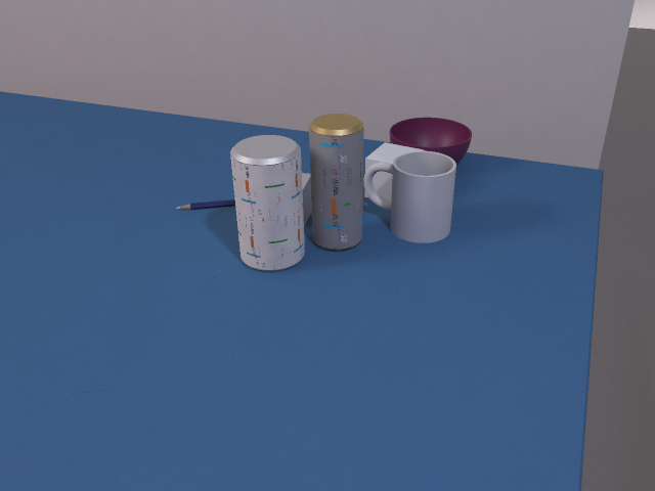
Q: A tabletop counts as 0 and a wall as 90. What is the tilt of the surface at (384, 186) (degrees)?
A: around 90°
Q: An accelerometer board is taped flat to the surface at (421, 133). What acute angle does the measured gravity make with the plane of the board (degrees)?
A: around 21°
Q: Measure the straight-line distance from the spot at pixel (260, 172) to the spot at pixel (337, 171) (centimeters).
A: around 8.1 cm
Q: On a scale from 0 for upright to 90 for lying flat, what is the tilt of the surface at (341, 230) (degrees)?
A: around 0°
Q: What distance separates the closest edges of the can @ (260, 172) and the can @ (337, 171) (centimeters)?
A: around 1.4 cm
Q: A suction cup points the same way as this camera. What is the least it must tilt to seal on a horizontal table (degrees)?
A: around 59°
